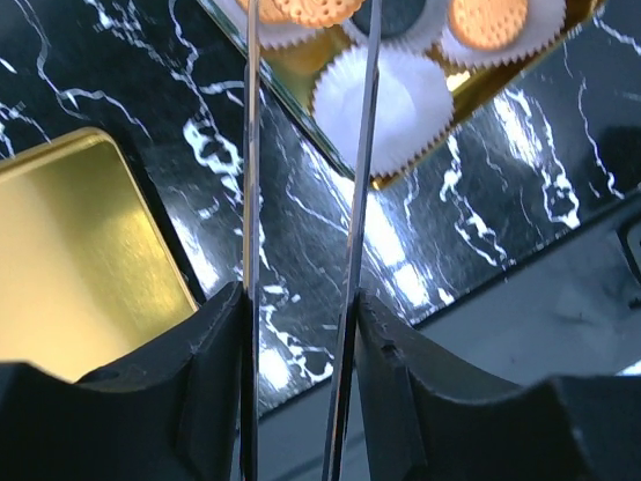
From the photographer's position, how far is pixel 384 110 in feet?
0.872

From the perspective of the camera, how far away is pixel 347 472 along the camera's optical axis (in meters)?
0.351

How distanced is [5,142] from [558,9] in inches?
13.66

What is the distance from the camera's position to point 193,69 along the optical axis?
0.281 m

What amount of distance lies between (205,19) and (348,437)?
31.1cm

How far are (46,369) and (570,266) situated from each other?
38.5 cm

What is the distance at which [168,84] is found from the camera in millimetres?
282

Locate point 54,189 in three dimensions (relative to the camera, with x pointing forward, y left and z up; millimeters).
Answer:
(287, 173, 34)

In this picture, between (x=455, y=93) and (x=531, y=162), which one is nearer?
(x=455, y=93)

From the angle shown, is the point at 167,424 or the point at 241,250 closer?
the point at 167,424

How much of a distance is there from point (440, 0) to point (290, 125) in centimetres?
11.5

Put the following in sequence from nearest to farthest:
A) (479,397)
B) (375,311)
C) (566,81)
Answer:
(479,397) → (375,311) → (566,81)

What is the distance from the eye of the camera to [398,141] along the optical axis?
0.270 meters

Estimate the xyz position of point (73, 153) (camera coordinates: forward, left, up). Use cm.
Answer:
(28.3, 15.9, 5.6)

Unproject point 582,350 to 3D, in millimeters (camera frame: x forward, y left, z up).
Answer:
(347, -200, -84)

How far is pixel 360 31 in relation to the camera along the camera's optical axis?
269mm

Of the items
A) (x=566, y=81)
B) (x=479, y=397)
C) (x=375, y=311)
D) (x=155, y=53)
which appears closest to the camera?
(x=479, y=397)

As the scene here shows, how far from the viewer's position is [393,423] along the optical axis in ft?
0.287

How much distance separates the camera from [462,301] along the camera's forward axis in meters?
0.332

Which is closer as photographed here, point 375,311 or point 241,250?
point 375,311

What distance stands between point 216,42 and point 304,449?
297 mm

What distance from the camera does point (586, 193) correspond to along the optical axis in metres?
0.324

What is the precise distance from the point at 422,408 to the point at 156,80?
0.903 feet
